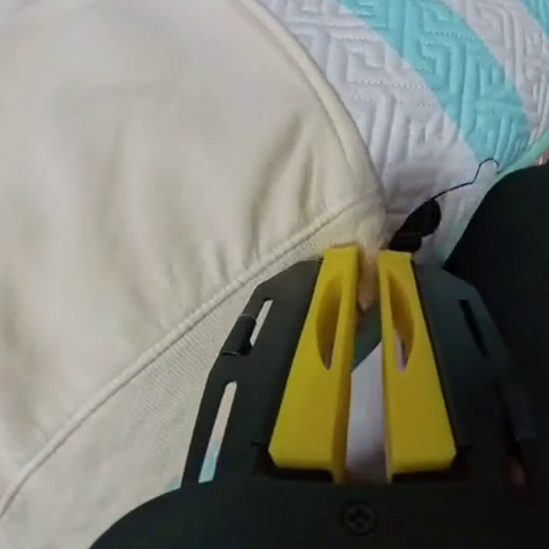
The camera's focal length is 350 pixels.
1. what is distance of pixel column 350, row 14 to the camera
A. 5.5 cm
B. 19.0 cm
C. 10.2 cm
B
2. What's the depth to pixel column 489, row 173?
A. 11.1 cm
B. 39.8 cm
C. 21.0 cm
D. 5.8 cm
C
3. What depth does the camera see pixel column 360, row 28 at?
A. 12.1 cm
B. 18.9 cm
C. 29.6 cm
B
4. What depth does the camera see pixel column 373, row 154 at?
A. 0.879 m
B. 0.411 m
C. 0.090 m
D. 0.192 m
D
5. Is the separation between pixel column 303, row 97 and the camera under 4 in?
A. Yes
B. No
B
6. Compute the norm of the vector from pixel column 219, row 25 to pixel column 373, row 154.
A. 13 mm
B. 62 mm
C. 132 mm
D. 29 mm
C
